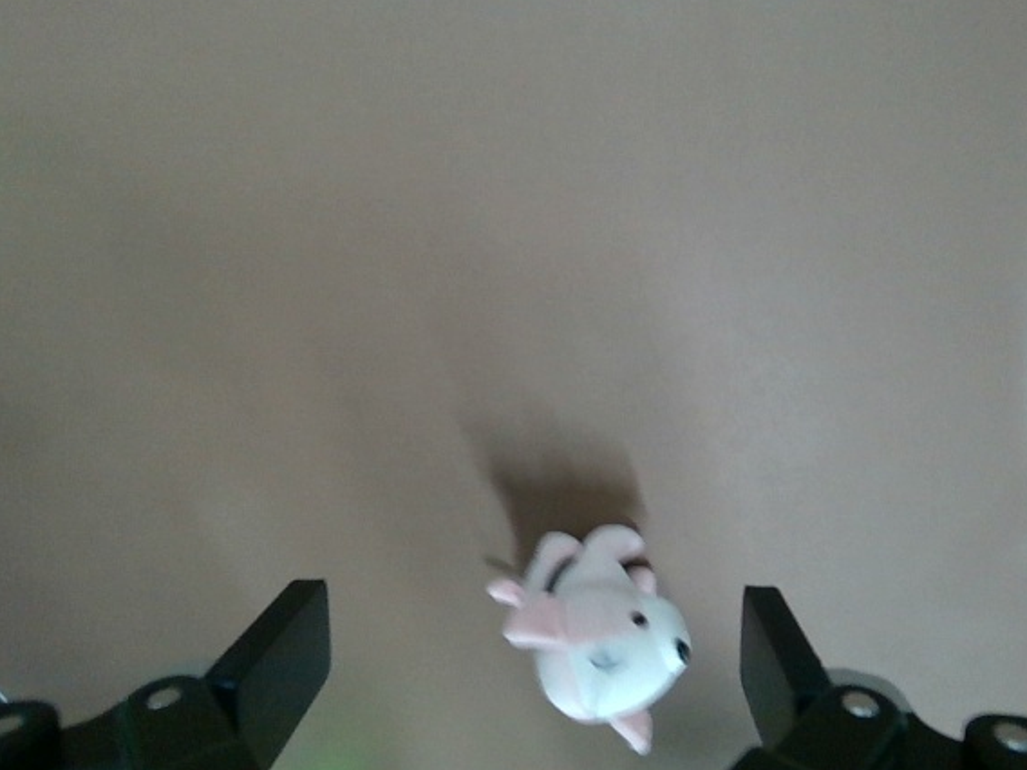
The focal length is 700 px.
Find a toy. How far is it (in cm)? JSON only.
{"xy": [608, 644], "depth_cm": 47.9}
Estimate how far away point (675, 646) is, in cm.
48.7
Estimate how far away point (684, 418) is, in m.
0.556
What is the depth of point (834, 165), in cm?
47.3
